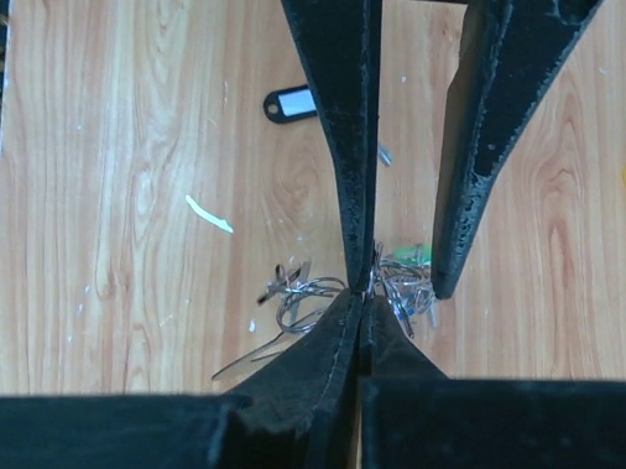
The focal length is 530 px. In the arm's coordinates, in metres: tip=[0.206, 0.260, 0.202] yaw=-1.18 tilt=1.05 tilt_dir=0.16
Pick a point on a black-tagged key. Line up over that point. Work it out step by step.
Black-tagged key: at (292, 102)
Where the gripper would land: (264, 305)
Offset right in the picture ≈ 0.014 m
Offset up in the picture ≈ 0.129 m
Picture right, in the arm's axes = (cos(yaw), sin(yaw)) = (cos(-1.18), sin(-1.18)) = (0.381, -0.925)
Picture up, in the arm's axes = (-sin(yaw), cos(yaw)) = (0.925, 0.381)
Move = offset right · picture right + offset up · picture up = 0.014 · (0.381, -0.925) + 0.129 · (0.925, 0.381) = (0.125, 0.036) m
New position = tip + move = (0.206, 0.260) + (0.125, 0.036) = (0.331, 0.296) m
Length of the move = √(0.125² + 0.036²) = 0.130 m
Lined up before the move (within 0.02 m)? 0.130 ≥ 0.02, so no
